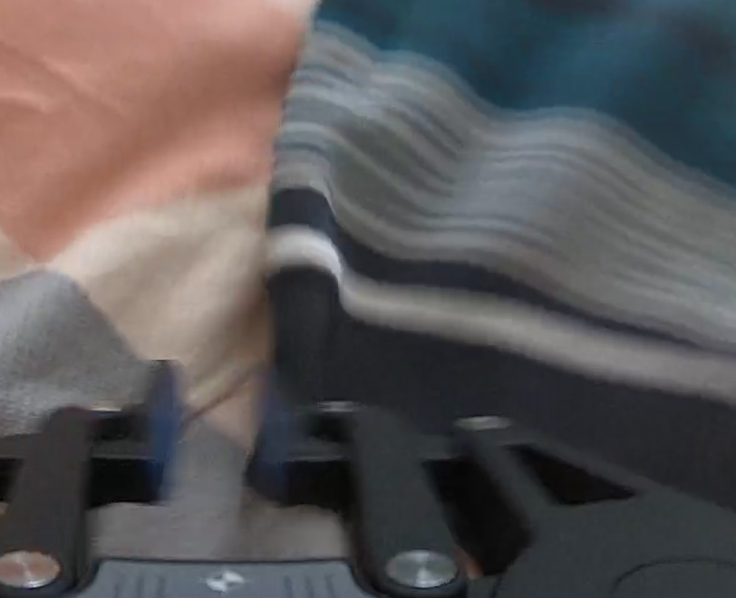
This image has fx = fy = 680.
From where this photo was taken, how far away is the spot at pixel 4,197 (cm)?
The camera is 17.5 cm from the spot at pixel 4,197.
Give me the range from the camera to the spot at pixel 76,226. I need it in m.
Estimated at 0.181 m.
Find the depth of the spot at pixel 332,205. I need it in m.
Its depth is about 0.203 m.
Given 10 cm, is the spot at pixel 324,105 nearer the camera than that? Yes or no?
no
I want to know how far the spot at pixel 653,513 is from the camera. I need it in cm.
About 7.4 cm.
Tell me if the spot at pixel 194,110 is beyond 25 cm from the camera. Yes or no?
no
